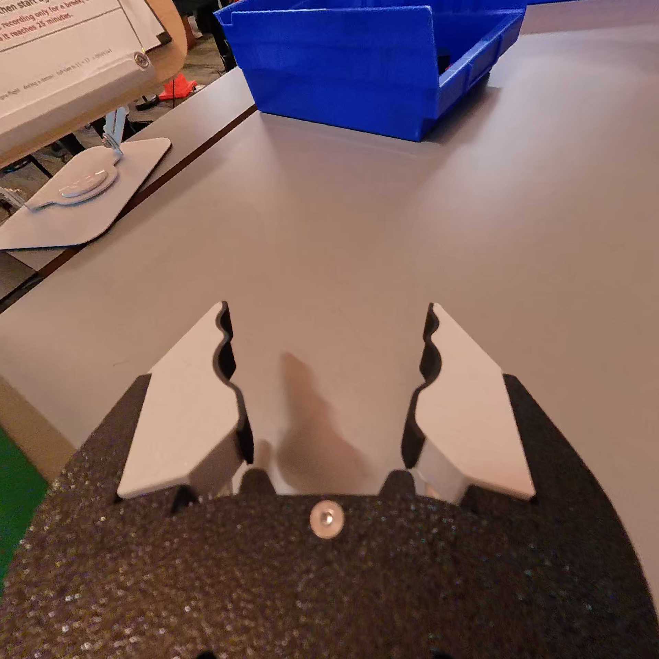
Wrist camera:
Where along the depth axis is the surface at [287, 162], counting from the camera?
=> 0.327 m.
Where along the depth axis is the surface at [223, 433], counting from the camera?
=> 0.069 m.
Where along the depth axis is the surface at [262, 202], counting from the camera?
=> 0.292 m.
